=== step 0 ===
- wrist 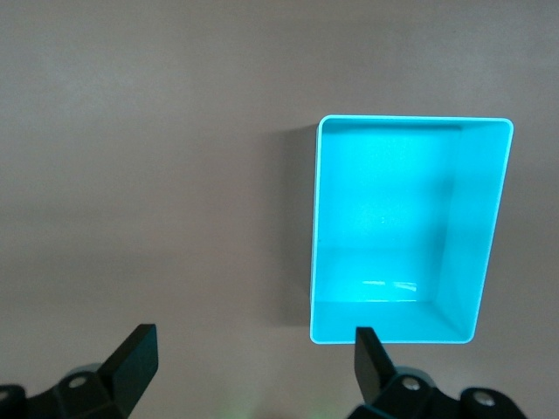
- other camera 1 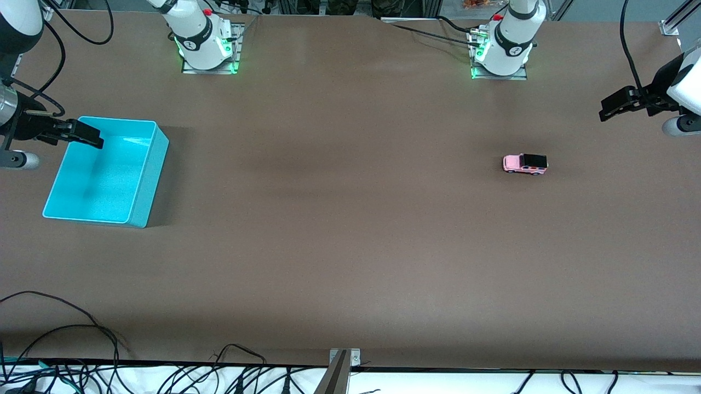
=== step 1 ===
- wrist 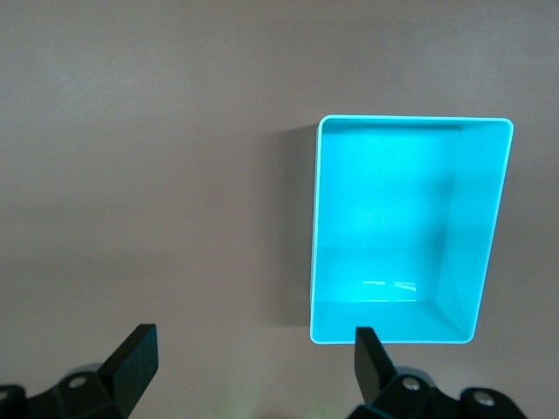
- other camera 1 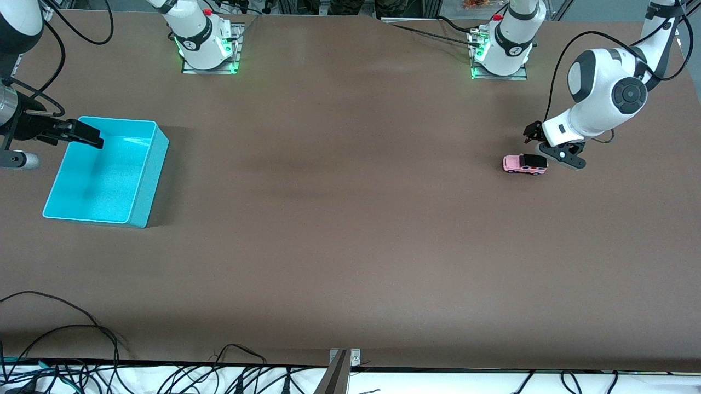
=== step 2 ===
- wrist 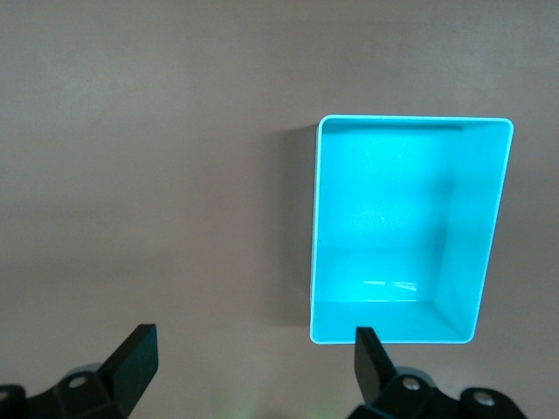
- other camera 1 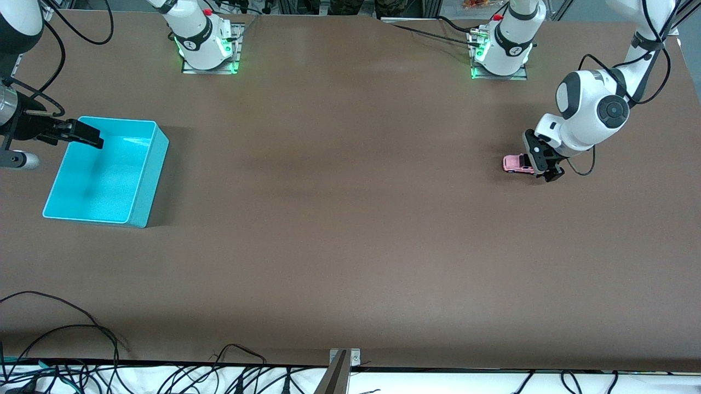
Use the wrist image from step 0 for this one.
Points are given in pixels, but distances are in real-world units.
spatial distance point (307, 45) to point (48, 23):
35.7 cm
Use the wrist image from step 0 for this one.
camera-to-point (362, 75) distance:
48.2 cm
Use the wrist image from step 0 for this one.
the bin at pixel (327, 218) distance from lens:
54.1 cm
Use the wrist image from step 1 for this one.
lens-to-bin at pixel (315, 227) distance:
44.7 cm
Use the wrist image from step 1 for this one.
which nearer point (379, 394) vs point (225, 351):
point (379, 394)
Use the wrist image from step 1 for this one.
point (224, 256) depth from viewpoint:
55.6 cm
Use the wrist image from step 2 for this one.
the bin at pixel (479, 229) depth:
47.2 cm
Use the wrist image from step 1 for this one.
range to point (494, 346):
60.8 cm
